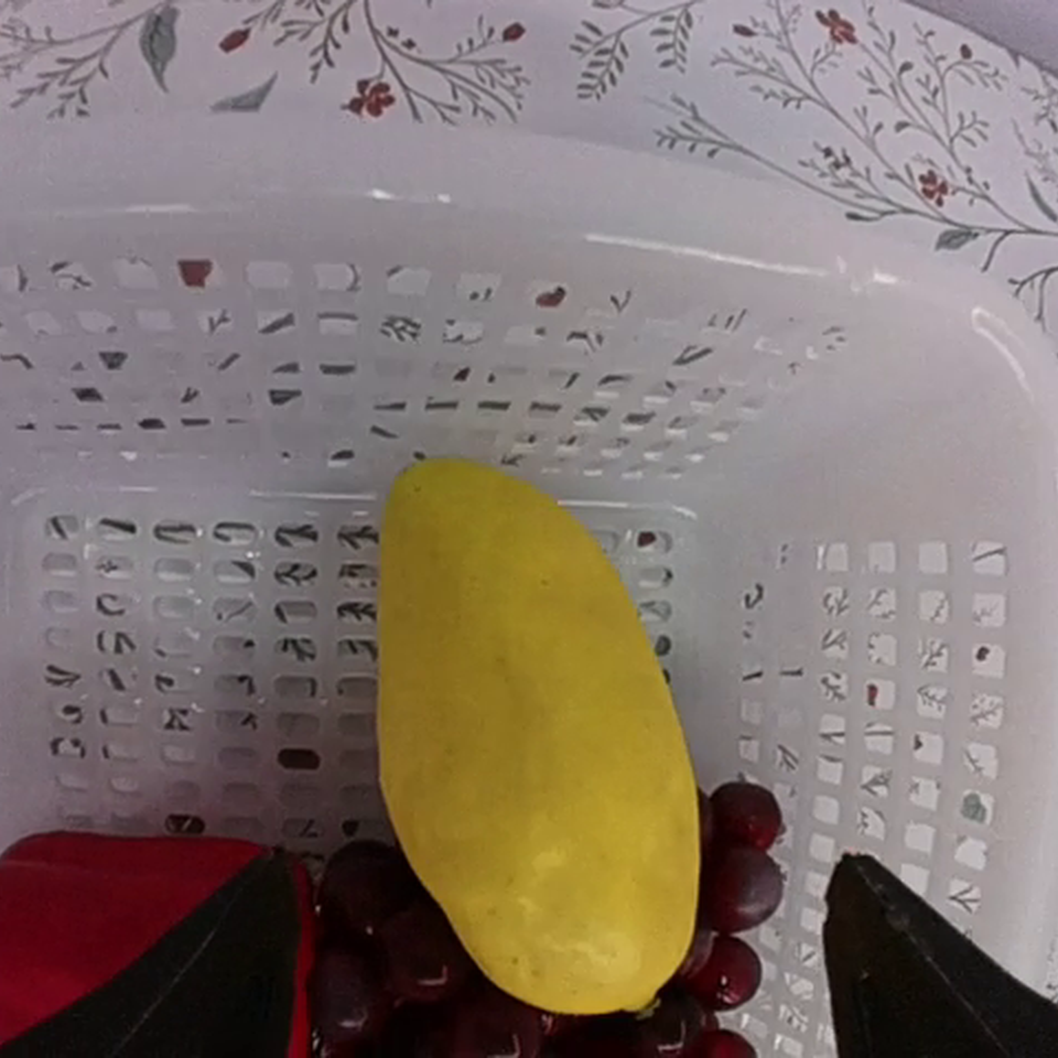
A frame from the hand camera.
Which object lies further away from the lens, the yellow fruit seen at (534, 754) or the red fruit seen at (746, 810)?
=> The red fruit.
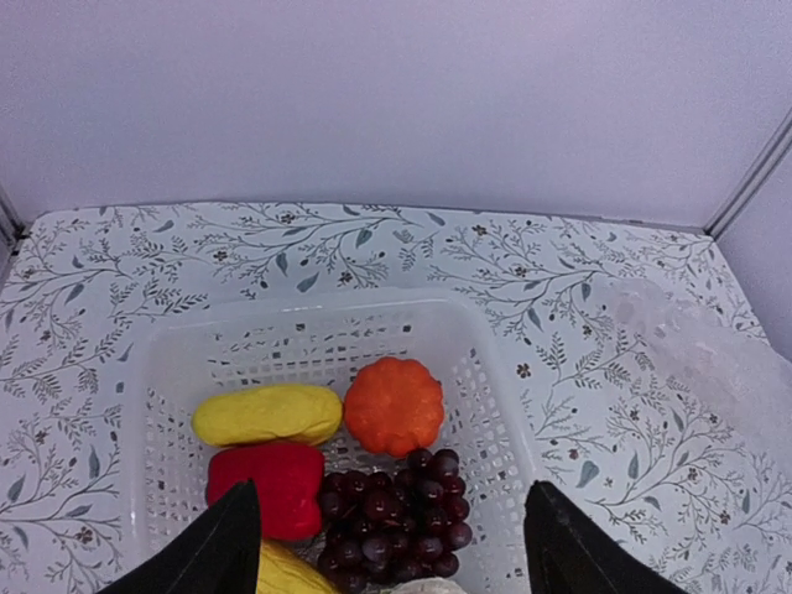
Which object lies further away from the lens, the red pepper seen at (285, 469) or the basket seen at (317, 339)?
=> The basket.
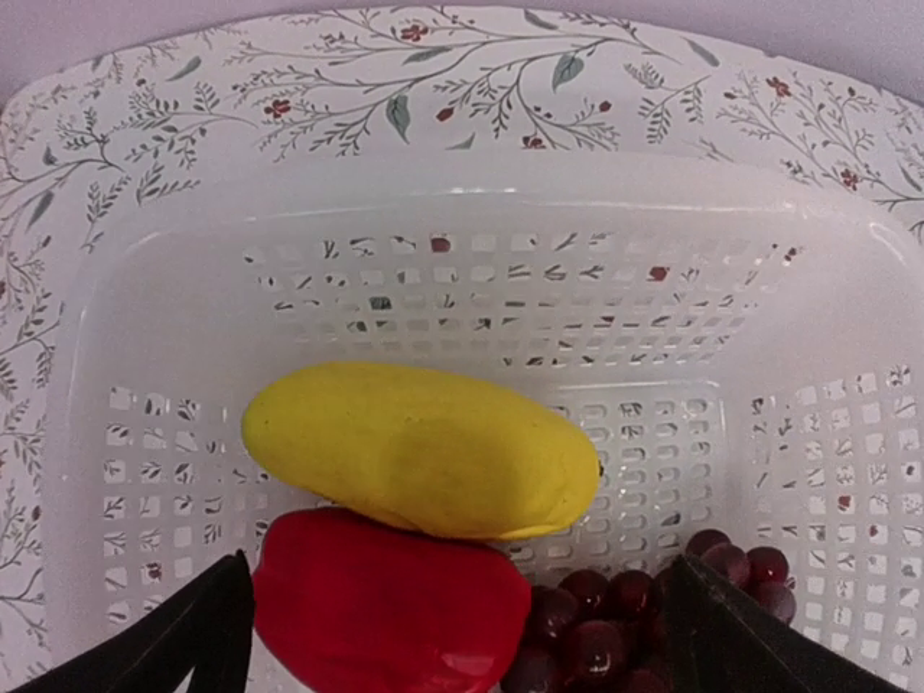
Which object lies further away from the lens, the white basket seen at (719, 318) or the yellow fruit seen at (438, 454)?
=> The white basket.
